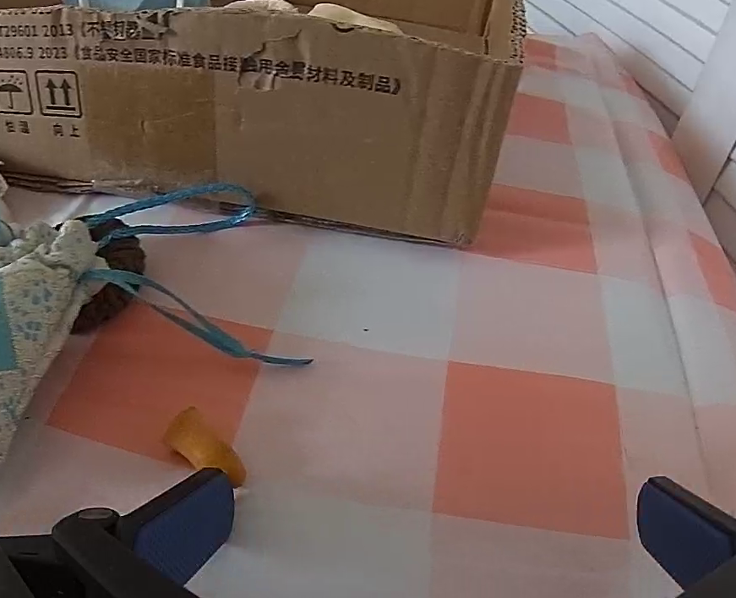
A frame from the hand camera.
[request] Give the depth of the spot at [565, 362] relative to the camera.
A: 20.0 cm B: 13.3 cm C: 45.1 cm D: 30.0 cm
[reply] A
[request] Find the distance between the spot at [450, 294] and the camera.
A: 48.2 cm B: 10.0 cm C: 21.9 cm D: 4.5 cm
[reply] C
[request] How far apart are the spot at [450, 294] and the spot at [75, 101] in real space, point to point?
A: 4.3 cm B: 6.6 cm C: 10.2 cm D: 15.8 cm
[reply] D
[request] Distance of the spot at [479, 122] from the lens?
A: 57.2 cm B: 33.4 cm C: 19.5 cm
[reply] C
[request] Quick sanity check: the spot at [424, 582] more than 8 cm out from the camera?
A: Yes B: No
[reply] A
[request] Please report the distance between the lens and the spot at [99, 447].
A: 28.8 cm B: 16.0 cm
[reply] B
